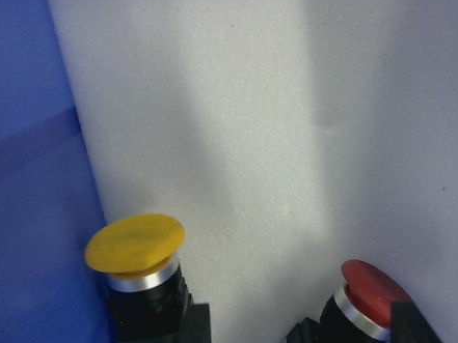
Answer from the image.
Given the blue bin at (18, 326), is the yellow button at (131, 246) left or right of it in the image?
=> Right.
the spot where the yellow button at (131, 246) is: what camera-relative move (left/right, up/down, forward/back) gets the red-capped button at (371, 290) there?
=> Left: 0.095 m, up: 0.021 m, back: 0.015 m.
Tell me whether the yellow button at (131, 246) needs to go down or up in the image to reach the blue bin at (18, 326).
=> Down.
